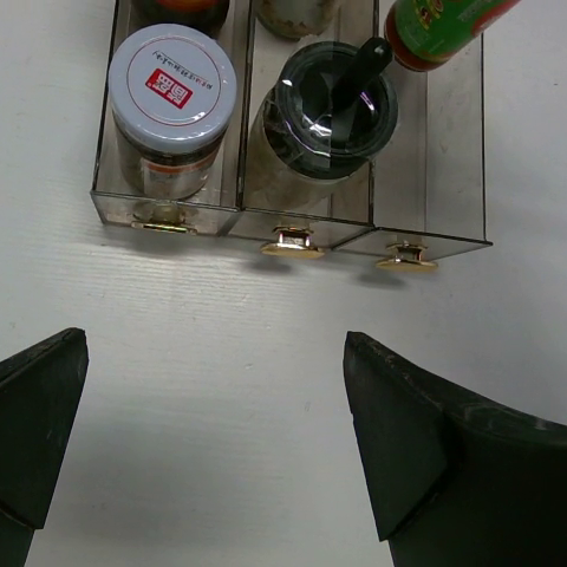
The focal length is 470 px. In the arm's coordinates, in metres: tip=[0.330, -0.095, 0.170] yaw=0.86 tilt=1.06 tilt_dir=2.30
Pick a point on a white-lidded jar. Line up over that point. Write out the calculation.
White-lidded jar: at (171, 77)
Going straight down, the gripper lands at: (167, 352)
Offset right in the image ≈ -0.011 m
Offset up in the image ≈ 0.126 m
Image right, in the arm's axes = (cos(yaw), sin(yaw)) = (cos(0.86), sin(0.86)) = (0.652, 0.758)
Image up, in the arm's axes = (-sin(yaw), cos(yaw)) = (-0.758, 0.652)
Move = offset right × image right + offset up × image up = -0.011 × (0.652, 0.758) + 0.126 × (-0.758, 0.652) = (-0.103, 0.074) m
New position = tip + move = (0.330, -0.095) + (-0.103, 0.074) = (0.227, -0.021) m
Length of the move = √((-0.103)² + 0.074²) = 0.127 m
Lined up to begin with (within 0.02 m)? 0.127 ≥ 0.02, so no
